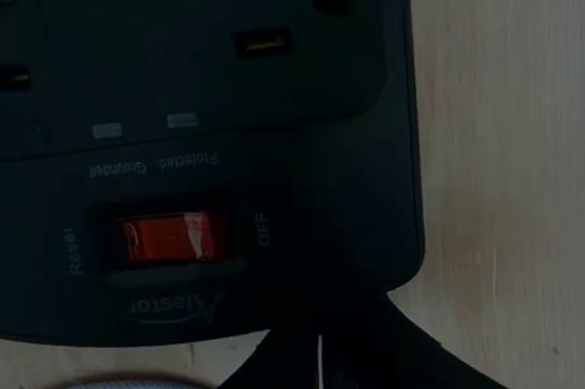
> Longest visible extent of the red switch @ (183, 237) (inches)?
About 0.8 inches
